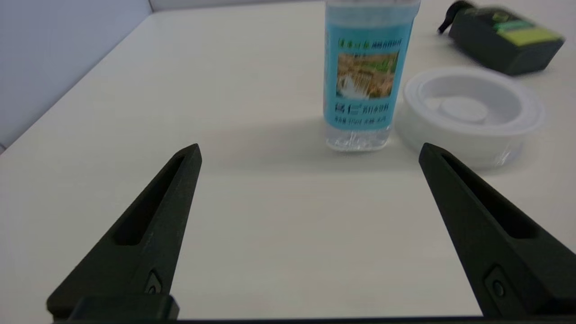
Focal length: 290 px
Along the camera's viewing axis, the white dish at (470, 113) is 9.7 inches out.
The straight-line distance between the white dish at (470, 113) and the point at (502, 247) is 8.2 inches.
A string stretched from the point at (40, 182) to the point at (350, 244) would measure 10.7 inches.
Of the point at (40, 182) and the point at (395, 38), the one nearer the lens is the point at (395, 38).
